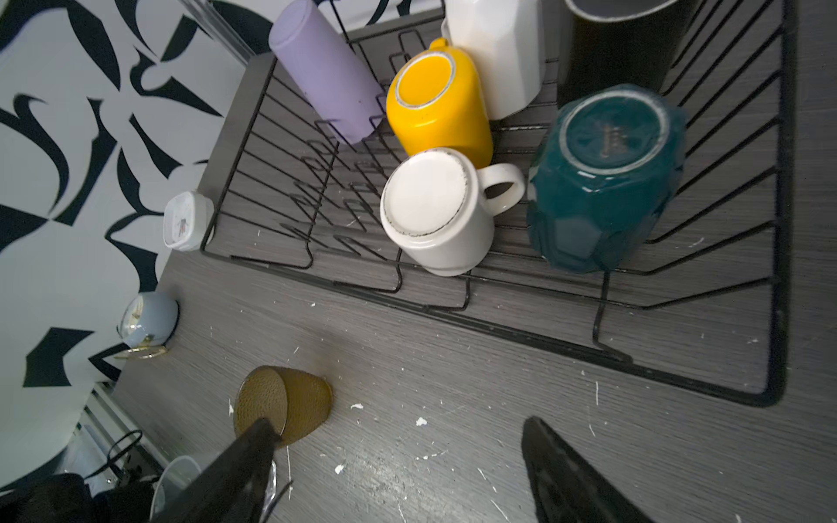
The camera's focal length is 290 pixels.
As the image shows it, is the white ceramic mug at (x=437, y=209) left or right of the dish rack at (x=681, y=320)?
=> left
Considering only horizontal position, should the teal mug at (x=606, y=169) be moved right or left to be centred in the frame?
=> left
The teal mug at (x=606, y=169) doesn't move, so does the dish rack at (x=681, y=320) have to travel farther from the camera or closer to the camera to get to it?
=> closer
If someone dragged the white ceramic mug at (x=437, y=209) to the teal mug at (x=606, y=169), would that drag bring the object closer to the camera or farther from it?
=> closer
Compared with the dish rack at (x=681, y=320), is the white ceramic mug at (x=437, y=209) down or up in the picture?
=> up
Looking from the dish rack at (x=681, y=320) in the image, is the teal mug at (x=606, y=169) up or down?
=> up
